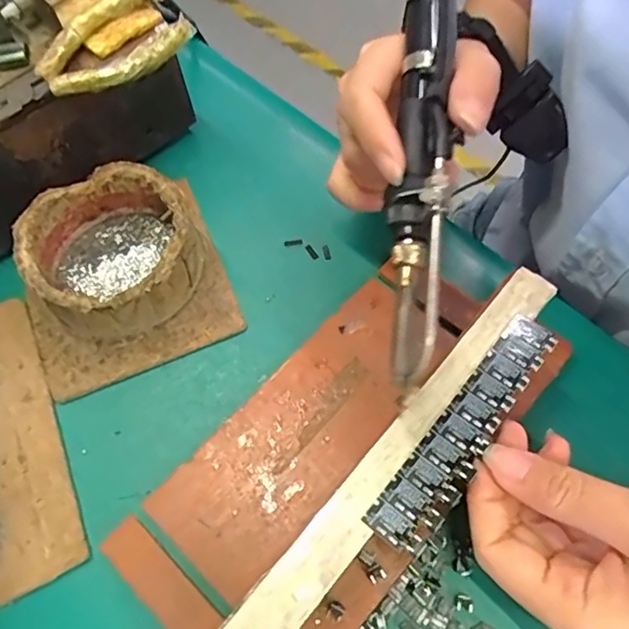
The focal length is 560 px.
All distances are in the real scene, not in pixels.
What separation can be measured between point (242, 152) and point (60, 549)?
0.238 m

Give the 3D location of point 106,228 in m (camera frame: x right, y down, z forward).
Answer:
(-0.117, -0.048, 0.316)

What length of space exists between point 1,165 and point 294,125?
6.84 inches

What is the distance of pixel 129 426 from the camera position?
0.269 metres

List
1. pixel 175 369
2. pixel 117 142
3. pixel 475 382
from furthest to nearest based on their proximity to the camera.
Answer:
pixel 117 142, pixel 175 369, pixel 475 382

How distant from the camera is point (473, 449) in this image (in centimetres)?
21.4

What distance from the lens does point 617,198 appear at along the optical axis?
25.6cm

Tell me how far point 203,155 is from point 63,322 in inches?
5.18

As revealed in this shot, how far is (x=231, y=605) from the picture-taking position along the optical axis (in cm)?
22.1

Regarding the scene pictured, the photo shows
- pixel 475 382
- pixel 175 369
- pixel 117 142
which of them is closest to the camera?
pixel 475 382

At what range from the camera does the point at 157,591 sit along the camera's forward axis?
22.9cm

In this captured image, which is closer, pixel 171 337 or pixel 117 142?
pixel 171 337

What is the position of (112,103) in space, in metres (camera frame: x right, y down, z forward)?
(-0.108, -0.113, 0.301)

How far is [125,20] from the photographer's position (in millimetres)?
293

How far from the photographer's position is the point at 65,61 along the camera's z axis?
0.911 feet

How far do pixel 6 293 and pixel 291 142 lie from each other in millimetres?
195

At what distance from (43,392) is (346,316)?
0.153m

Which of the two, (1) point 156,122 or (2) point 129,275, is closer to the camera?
(2) point 129,275

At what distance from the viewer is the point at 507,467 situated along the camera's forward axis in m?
0.207

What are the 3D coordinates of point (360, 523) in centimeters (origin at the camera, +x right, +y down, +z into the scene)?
(1.7, 7.6, 20.5)

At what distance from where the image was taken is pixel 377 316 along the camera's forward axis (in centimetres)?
28.1

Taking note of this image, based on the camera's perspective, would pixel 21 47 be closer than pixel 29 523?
No

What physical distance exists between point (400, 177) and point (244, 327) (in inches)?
4.58
